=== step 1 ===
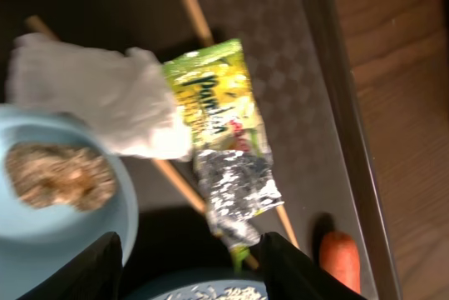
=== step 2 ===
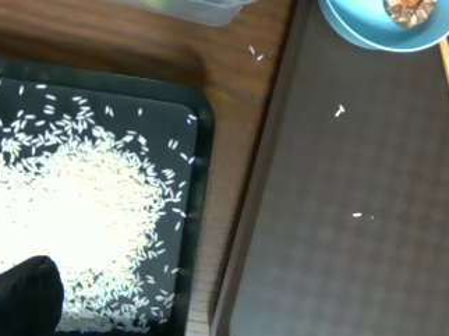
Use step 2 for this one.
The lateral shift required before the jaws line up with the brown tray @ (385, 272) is 87 mm right.
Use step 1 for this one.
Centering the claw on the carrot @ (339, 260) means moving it 120 mm right and 103 mm down.
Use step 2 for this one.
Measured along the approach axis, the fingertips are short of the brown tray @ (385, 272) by 196 mm.
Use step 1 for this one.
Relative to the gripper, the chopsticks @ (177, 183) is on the left.
